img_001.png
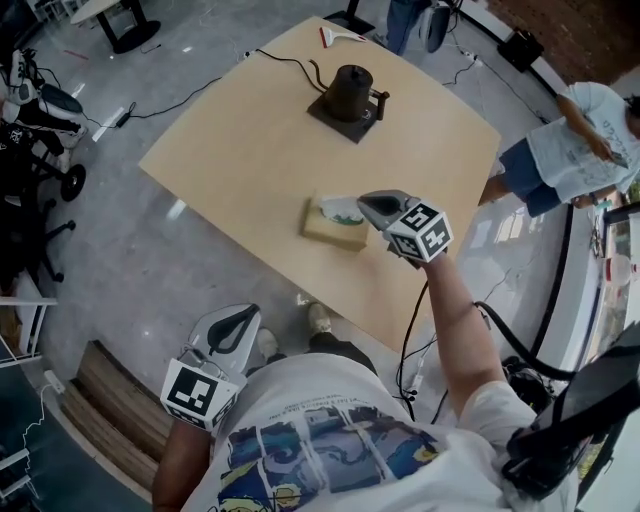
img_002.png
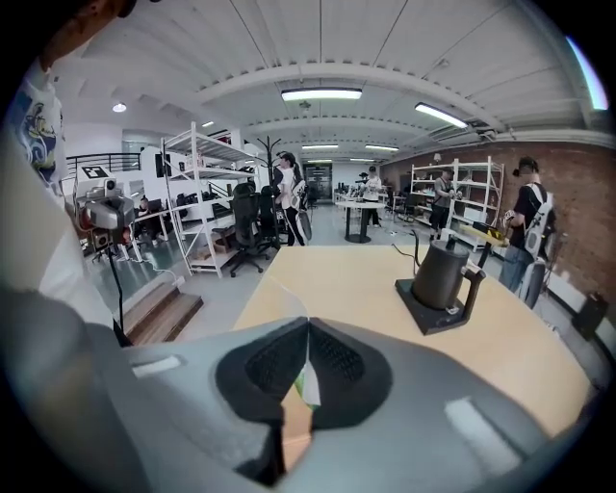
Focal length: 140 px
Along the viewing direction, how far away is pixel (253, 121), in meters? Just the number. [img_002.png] 2.84
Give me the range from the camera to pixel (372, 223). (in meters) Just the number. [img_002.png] 3.96
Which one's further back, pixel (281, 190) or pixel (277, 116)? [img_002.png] pixel (277, 116)
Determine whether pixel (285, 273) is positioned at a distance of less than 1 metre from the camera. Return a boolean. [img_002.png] true
